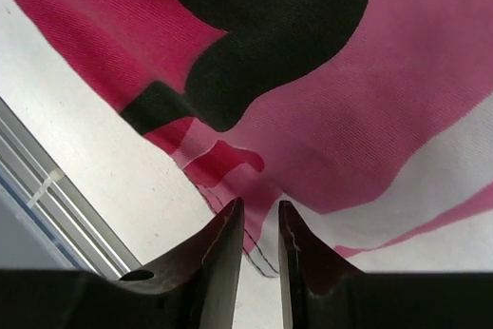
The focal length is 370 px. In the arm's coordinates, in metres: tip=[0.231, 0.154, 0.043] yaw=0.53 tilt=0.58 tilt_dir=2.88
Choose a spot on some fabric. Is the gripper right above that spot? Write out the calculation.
Fabric: at (380, 81)
Spot straight below the gripper: (273, 194)
Offset right in the picture ~ 0.039 m
Offset up in the picture ~ 0.054 m
Picture right, in the arm's axes = (cos(yaw), sin(yaw)) = (cos(0.53), sin(0.53)) = (0.863, 0.506)
Picture up, in the arm's axes = (-sin(yaw), cos(yaw)) = (-0.506, 0.863)
Move = offset right * picture right + offset up * picture up = 0.039 * (0.863, 0.506) + 0.054 * (-0.506, 0.863) = (0.006, 0.066) m
Goal = tip + move = (0.231, 0.154) + (0.006, 0.066) = (0.237, 0.220) m
Length of the move = sqrt(0.006**2 + 0.066**2) = 0.066 m
Lined up (within 0.02 m)? 0.066 >= 0.02, so no
